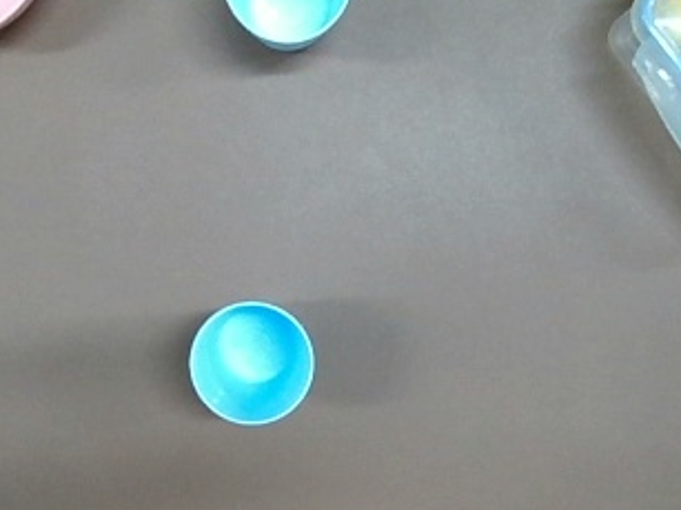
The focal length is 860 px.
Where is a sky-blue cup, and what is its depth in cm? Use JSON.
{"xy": [249, 358], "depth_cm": 60.3}
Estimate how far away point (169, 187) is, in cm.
59.0
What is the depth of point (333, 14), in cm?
51.8
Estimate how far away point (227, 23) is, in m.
0.572
